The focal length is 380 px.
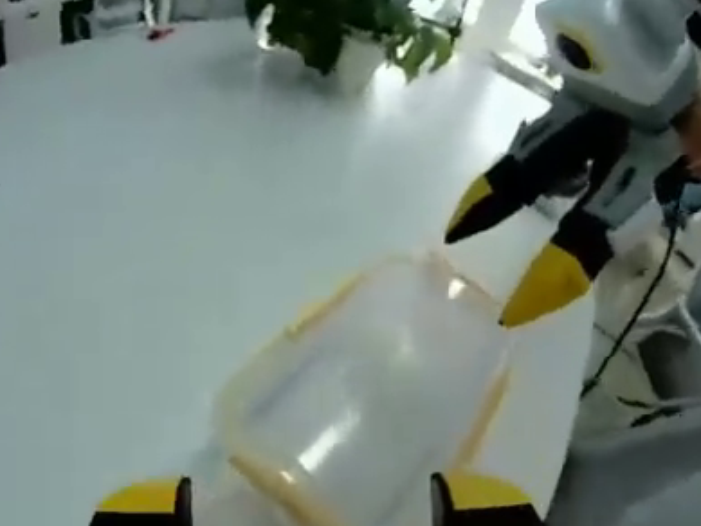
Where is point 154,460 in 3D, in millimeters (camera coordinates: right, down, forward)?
(-111, 111, 175)

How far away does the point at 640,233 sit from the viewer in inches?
5.74

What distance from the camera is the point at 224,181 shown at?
1.218ft

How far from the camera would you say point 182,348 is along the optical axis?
232 millimetres

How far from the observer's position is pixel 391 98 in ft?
2.331

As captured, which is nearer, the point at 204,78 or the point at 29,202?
the point at 29,202

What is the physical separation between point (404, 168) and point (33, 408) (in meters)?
0.476

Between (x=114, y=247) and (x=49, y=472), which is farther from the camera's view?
(x=114, y=247)

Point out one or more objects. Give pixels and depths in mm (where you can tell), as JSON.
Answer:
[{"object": "potted plant", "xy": [350, 2], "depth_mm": 509}, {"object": "clear plastic food container", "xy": [363, 408]}, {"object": "white round table", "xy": [35, 263], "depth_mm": 236}]

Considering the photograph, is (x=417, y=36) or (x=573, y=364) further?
(x=417, y=36)

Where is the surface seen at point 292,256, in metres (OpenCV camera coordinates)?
(-0.048, -0.006, 0.321)

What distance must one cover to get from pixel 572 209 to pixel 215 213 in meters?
0.287

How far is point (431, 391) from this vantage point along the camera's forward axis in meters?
0.263

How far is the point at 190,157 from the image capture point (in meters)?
0.388

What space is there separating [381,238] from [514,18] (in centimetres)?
511.0

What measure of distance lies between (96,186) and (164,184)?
0.242ft

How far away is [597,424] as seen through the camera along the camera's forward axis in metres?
1.211

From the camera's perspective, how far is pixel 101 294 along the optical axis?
23.9 centimetres
